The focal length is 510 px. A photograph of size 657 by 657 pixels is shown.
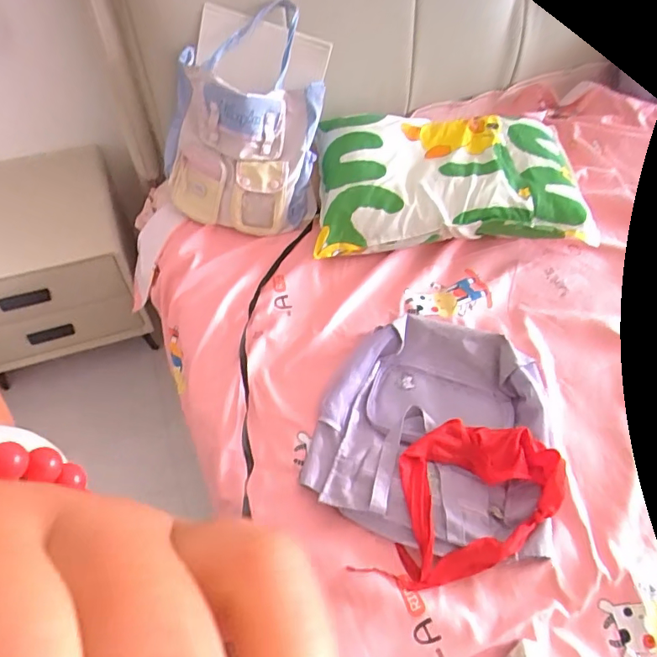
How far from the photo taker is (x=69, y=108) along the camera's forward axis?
1130 mm

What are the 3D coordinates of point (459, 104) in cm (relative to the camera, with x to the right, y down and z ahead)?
(27.6, -47.0, 106.3)

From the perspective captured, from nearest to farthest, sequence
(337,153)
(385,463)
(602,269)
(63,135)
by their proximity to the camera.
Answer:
(385,463) < (602,269) < (337,153) < (63,135)

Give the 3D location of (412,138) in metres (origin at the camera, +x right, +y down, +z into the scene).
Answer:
(0.159, -0.362, 0.965)

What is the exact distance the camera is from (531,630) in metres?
0.645

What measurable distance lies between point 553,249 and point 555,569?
1.749 ft

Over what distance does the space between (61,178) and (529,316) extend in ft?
3.504

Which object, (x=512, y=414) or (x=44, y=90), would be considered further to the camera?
(x=44, y=90)

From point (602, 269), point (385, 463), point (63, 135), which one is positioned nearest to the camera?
point (385, 463)

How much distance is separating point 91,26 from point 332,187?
0.566m

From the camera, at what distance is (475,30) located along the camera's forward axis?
4.078 feet

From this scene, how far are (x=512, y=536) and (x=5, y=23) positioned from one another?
1240 mm

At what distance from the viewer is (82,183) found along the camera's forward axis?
1.197 metres

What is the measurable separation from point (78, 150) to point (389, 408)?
936 mm

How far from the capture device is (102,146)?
3.962ft

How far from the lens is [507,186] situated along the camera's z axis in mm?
886

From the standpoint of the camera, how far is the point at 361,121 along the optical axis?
0.972 meters

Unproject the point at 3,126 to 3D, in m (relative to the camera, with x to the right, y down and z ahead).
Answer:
(-0.702, -0.437, 1.095)

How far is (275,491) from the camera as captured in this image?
771 millimetres

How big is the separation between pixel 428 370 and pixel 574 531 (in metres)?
0.314

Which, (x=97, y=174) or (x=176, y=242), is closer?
(x=176, y=242)

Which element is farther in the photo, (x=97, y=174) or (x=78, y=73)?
(x=97, y=174)

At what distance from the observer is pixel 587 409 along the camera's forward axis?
819 mm
